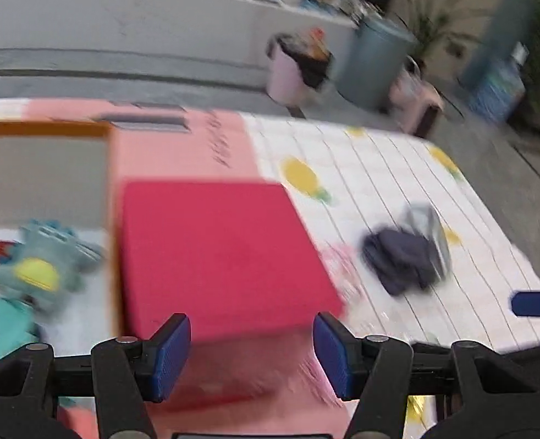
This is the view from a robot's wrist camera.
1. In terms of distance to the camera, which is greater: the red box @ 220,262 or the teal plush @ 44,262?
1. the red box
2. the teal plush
2
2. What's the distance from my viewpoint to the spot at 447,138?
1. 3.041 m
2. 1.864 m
2
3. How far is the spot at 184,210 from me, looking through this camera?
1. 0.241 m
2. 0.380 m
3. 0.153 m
1
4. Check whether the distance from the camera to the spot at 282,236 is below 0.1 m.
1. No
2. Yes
1
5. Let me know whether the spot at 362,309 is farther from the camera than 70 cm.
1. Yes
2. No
2
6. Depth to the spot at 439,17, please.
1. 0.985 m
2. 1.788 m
2
